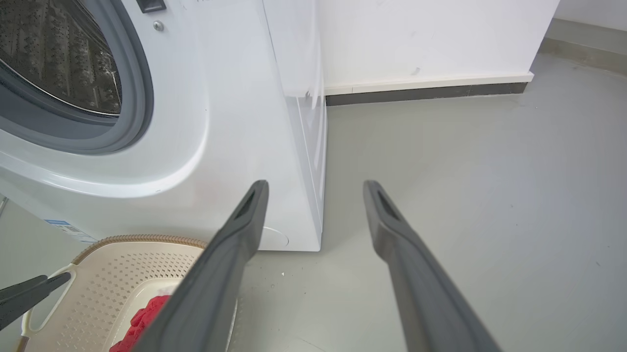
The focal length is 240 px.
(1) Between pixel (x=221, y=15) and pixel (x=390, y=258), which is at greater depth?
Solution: Looks like pixel (x=221, y=15).
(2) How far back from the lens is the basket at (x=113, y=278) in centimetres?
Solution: I'd say 47.4 centimeters.
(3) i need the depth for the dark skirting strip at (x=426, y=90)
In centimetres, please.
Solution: About 83.4 centimeters.
